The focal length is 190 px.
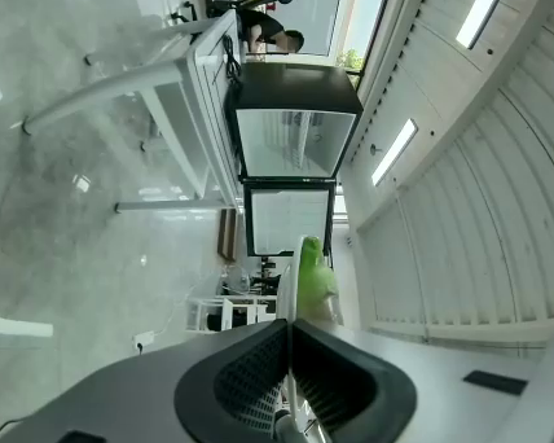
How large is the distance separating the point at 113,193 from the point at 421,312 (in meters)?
3.56

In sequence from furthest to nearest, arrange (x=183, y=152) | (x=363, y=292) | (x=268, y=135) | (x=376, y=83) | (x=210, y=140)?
1. (x=363, y=292)
2. (x=376, y=83)
3. (x=268, y=135)
4. (x=183, y=152)
5. (x=210, y=140)

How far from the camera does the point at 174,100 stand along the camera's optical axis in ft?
2.12

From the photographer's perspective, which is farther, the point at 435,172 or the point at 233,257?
the point at 233,257

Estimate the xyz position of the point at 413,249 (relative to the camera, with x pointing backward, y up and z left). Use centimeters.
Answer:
(-250.8, -40.6, -200.8)

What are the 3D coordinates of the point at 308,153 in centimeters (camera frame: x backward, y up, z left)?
(-103.7, 37.5, -17.3)

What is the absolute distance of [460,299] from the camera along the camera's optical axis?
1.59 metres

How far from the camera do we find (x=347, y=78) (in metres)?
0.70

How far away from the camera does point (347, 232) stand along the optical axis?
4.60 meters

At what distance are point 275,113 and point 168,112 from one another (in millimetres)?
477

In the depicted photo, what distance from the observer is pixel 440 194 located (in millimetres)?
1986

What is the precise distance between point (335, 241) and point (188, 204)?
4.01 metres

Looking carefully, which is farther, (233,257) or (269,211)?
(233,257)

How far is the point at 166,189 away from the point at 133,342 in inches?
50.06

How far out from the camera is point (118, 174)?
1044mm

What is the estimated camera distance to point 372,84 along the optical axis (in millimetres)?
2995

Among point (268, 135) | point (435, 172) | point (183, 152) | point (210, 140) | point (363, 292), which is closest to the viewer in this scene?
point (210, 140)

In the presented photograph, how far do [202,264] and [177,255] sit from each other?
69.0cm

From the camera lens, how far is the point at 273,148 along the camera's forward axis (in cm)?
105.2

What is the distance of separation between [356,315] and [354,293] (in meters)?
0.50

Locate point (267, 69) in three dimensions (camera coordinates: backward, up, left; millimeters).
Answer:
(-713, 646, 45)

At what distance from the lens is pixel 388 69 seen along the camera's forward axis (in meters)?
2.61

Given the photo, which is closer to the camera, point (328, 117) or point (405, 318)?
point (328, 117)
